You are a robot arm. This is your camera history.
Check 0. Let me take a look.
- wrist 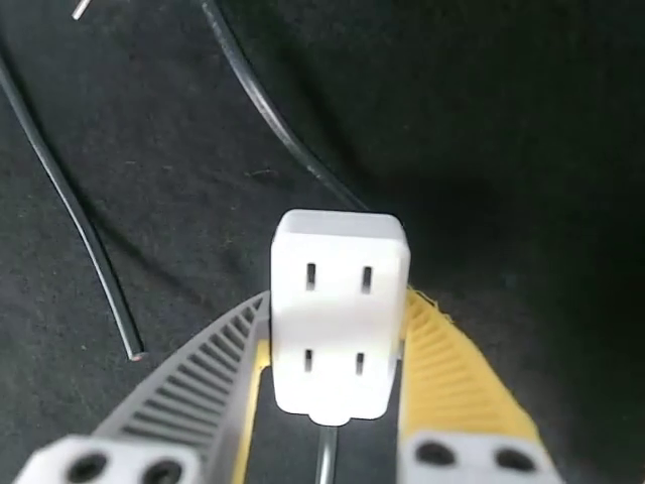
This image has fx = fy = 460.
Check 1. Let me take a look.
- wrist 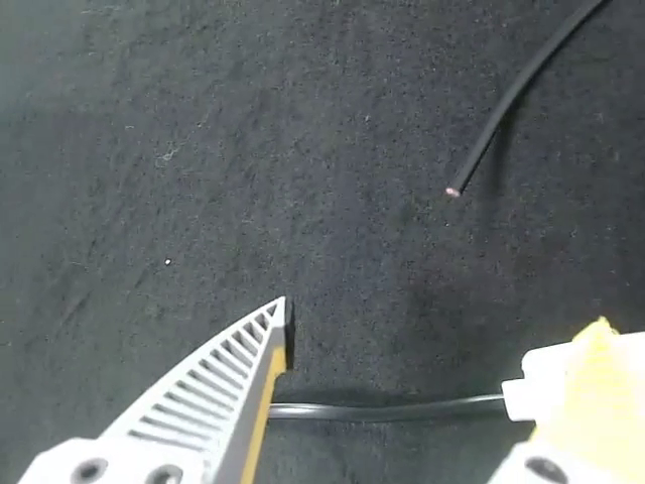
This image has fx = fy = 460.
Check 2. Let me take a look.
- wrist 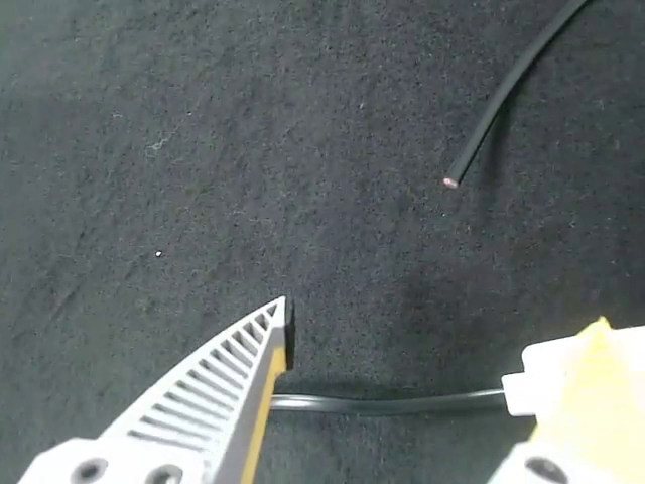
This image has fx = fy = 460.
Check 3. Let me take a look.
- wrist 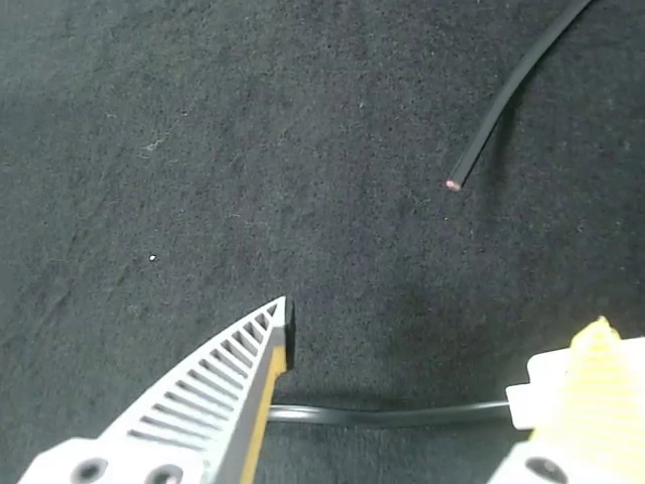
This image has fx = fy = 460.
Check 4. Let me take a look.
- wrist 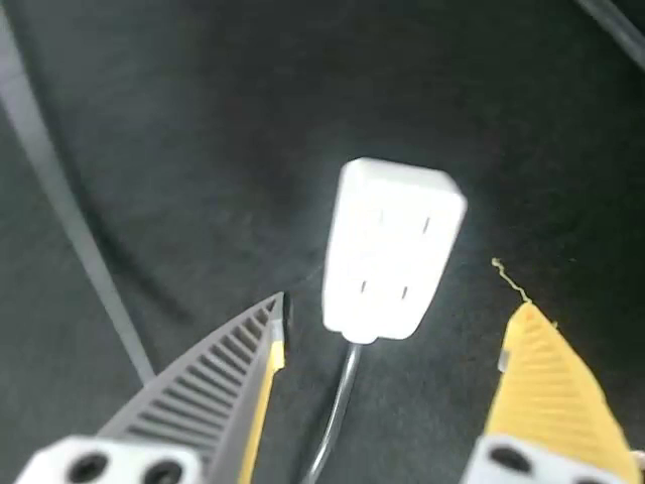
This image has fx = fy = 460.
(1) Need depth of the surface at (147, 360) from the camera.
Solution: ~16.9cm
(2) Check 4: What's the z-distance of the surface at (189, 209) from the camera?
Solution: ~14.2cm
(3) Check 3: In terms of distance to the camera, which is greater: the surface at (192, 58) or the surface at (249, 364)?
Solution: The surface at (192, 58)
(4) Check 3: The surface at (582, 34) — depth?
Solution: ~15.9cm
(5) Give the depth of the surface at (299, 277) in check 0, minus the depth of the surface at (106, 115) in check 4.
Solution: -2.4cm
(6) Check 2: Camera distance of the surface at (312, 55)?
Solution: ~19.2cm
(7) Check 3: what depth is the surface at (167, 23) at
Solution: ~21.1cm
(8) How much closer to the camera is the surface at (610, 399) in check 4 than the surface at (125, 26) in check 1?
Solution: 6.0cm
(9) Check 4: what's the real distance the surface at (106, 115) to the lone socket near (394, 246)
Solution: ~8.8cm
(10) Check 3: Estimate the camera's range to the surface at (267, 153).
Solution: ~18.5cm
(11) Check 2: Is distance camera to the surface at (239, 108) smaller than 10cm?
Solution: No
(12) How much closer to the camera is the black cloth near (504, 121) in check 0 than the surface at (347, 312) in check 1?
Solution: 5.6cm
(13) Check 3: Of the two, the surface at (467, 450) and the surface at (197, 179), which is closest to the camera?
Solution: The surface at (467, 450)
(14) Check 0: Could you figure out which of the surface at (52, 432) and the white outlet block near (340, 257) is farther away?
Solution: The surface at (52, 432)
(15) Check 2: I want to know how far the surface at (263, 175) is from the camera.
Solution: ~18.9cm
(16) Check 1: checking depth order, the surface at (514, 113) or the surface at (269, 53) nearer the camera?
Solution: The surface at (514, 113)
